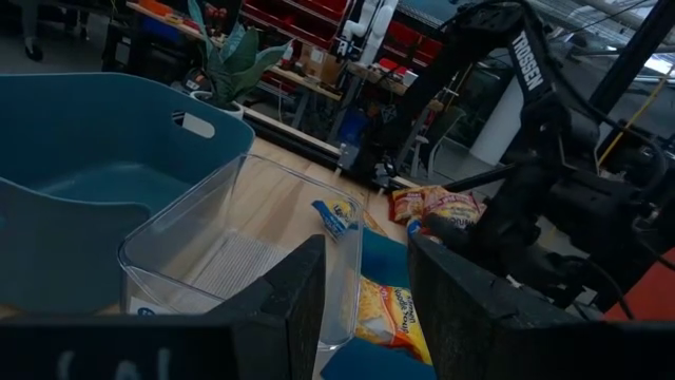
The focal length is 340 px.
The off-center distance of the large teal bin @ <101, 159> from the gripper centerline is 31.0 centimeters to the left.
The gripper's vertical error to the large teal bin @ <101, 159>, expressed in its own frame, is 5.0 centimeters down.
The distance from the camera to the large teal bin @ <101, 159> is 42.5 centimeters.
